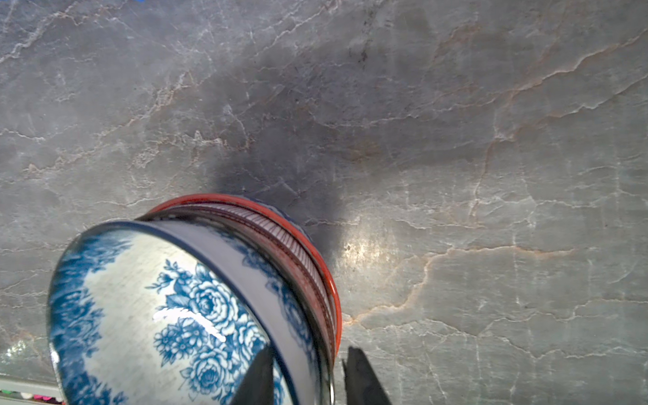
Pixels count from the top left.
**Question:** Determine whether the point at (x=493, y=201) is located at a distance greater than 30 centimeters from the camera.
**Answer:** No.

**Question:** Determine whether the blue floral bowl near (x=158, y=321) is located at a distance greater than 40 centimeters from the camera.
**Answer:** No.

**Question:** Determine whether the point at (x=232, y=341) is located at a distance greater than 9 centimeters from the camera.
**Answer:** Yes.

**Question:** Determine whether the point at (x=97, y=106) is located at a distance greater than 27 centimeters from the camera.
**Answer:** No.

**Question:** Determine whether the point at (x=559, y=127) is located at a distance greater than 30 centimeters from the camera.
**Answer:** No.

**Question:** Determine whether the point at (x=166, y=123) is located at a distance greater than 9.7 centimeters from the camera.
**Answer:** Yes.

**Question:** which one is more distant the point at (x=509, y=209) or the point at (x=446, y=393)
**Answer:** The point at (x=446, y=393) is deeper.

